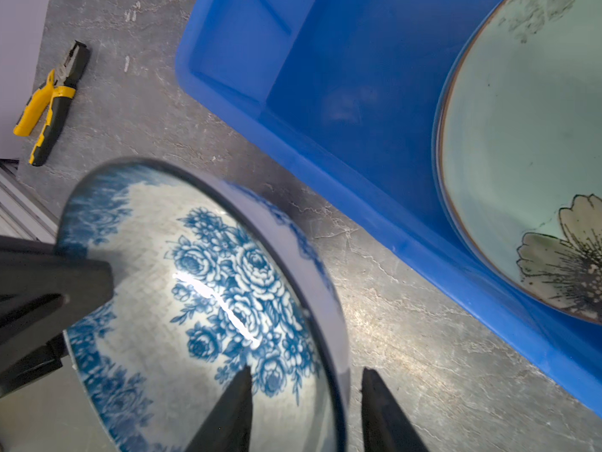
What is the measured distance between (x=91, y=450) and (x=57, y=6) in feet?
1.902

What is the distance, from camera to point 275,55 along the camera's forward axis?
0.242 meters

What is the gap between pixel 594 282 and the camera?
6.35 inches

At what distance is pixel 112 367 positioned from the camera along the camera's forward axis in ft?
0.406

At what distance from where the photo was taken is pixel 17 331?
100 millimetres

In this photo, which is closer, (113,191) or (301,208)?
(113,191)

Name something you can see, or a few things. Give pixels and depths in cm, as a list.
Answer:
- bowl (202,286): 13.6 cm

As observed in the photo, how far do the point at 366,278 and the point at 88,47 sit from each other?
1.387 ft

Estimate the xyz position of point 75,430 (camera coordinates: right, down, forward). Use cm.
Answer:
(-33.9, 28.9, 44.3)

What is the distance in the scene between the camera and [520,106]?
0.557ft

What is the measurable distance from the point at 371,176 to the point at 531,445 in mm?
228

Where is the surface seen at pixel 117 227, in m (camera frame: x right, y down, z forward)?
(-0.070, 0.000, 0.110)

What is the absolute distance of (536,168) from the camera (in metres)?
0.170

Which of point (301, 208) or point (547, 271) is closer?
point (547, 271)

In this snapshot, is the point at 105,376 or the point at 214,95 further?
the point at 214,95

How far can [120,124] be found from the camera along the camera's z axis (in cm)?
35.0

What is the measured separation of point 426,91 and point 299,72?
0.354 ft

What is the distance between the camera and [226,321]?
13.7 cm
